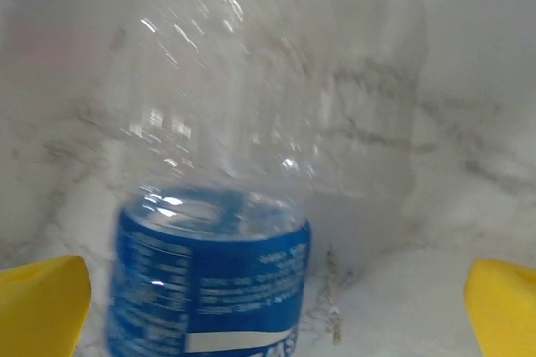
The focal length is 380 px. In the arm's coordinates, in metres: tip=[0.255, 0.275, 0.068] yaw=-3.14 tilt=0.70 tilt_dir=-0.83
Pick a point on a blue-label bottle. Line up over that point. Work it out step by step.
Blue-label bottle: pixel (212, 274)
Going straight down, the gripper lands at: (350, 238)
Error right in the image ≈ -0.017 m
Error up in the image ≈ -0.001 m
Image right, in the arm's axes = (cos(yaw), sin(yaw)) = (cos(-3.14), sin(-3.14)) = (-1.000, -0.002)
Image up, in the arm's axes = (-sin(yaw), cos(yaw)) = (0.002, -1.000)
Move = error right * image right + error up * image up = -0.017 * (-1.000, -0.002) + (-0.001) * (0.002, -1.000) = (0.017, 0.001) m
Target = tip + move = (0.255, 0.275) + (0.017, 0.001) = (0.272, 0.276) m
Distance to move = sqrt(0.017^2 + 0.001^2) = 0.017 m
Already lined up (within 0.02 m)? 0.017 < 0.02, so yes
